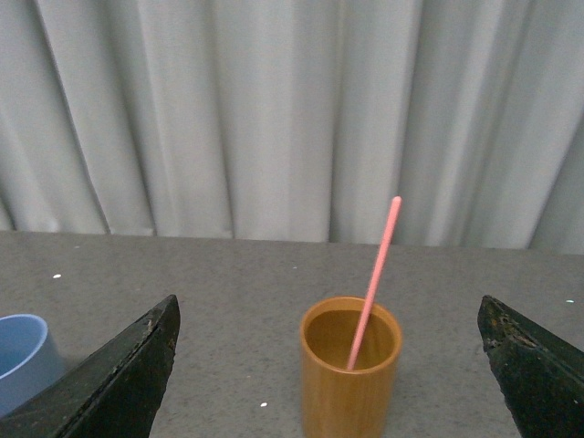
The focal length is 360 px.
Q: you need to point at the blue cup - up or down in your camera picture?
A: down
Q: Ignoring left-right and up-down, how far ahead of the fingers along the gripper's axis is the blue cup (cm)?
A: 12.1
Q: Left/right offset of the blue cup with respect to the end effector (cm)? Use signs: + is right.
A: -22.2
